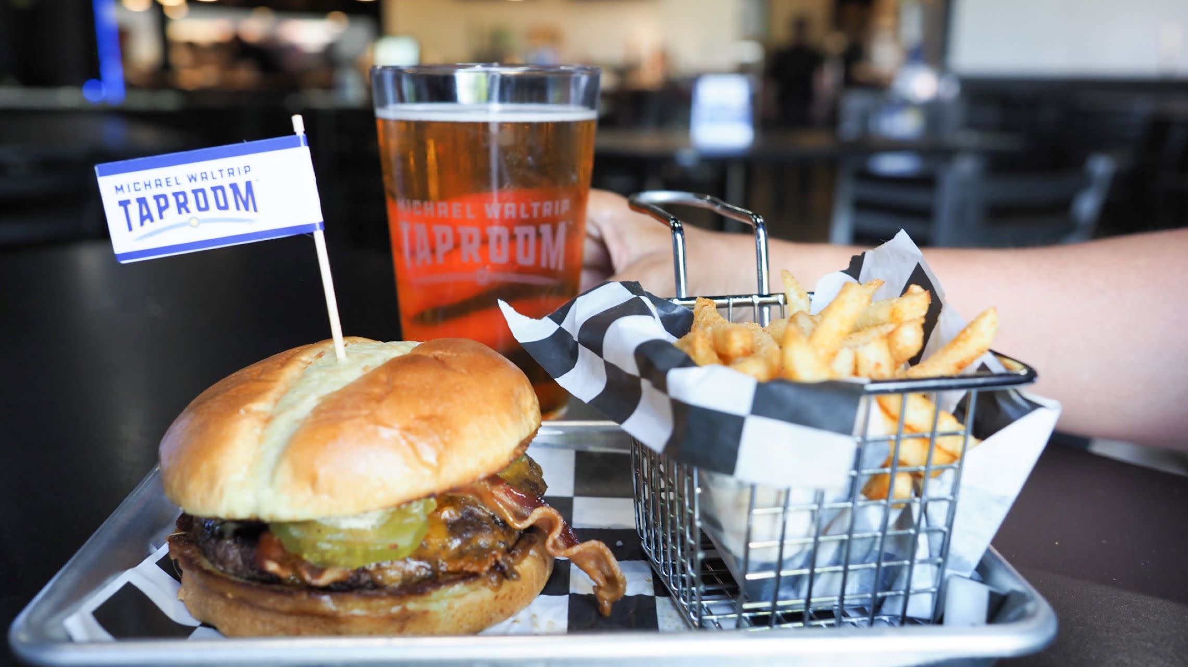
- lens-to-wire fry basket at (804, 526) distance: 35.2 centimeters
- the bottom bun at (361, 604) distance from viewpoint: 35.1 centimeters
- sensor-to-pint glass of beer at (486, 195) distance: 48.7 centimeters
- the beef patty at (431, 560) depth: 36.9 centimeters
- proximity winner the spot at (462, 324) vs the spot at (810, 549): the spot at (810, 549)
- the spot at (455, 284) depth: 49.9 centimeters
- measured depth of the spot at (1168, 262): 53.0 centimeters
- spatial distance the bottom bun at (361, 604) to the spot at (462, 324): 17.3 centimeters
